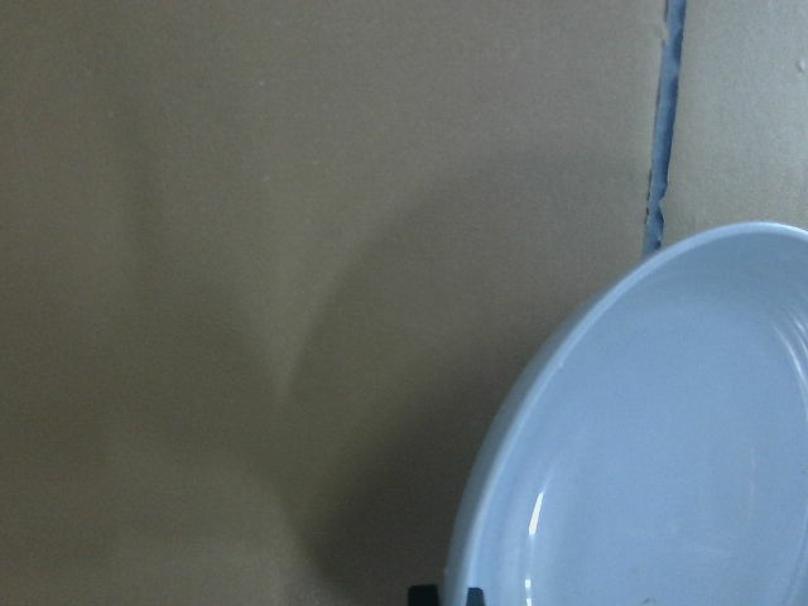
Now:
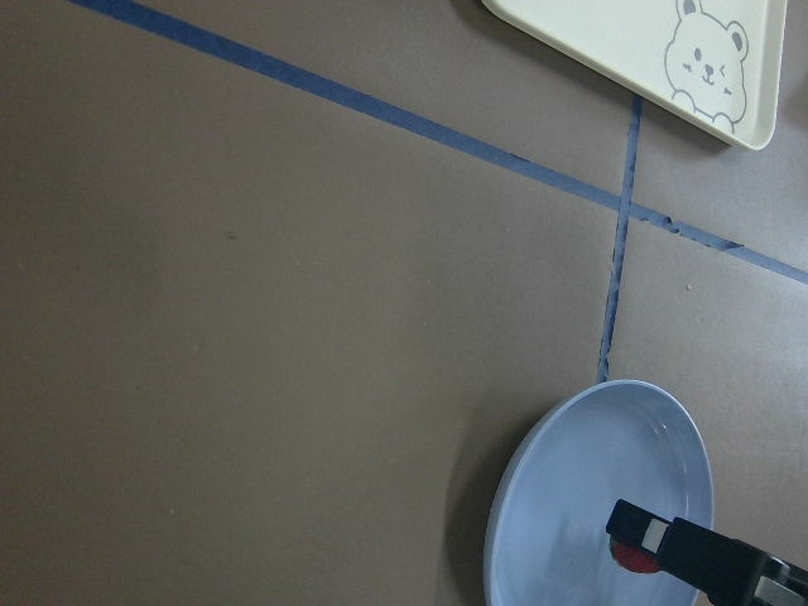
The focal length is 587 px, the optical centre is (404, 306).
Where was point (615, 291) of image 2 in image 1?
[672, 78]
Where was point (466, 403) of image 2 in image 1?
[386, 326]
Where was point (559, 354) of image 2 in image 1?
[571, 209]
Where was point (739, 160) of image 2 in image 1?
out of view
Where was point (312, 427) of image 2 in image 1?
[18, 428]
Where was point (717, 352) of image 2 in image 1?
out of view
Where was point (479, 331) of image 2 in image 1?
[396, 180]
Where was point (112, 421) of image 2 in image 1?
out of view
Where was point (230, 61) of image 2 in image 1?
out of view
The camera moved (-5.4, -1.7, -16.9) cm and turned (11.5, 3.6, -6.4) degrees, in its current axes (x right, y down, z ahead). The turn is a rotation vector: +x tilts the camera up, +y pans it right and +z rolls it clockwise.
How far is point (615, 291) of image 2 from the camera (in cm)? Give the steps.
In image 1: (672, 78)
Lens distortion: small
Without the rotation = (672, 78) rotated by (-11.5, -3.6, 6.4) degrees = (632, 236)
Parallax in y = 236 - 291 = -55 px
Pixels from centre = 236 - 306 = -70 px
Depth = (focal length × move down - pixels from centre × move ahead) / parallax = (587 × (-1.7) - (-70) × (-16.9)) / (-55) = (-997.9 - 1183) / (-55) = -2180.9 / (-55) = 39.7 cm
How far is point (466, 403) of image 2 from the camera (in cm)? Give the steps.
In image 1: (386, 326)
Lens distortion: small
Without the rotation = (386, 326) rotated by (-11.5, -3.6, 6.4) degrees = (339, 442)
Parallax in x = 339 - 466 = -127 px
Pixels from centre = 339 - 404 = -65 px
Depth = (focal length × move right - pixels from centre × move ahead) / parallax = (587 × (-5.4) - (-65) × (-16.9)) / (-127) = (-3169.8 - 1098.5) / (-127) = -4268.3 / (-127) = 33.6 cm
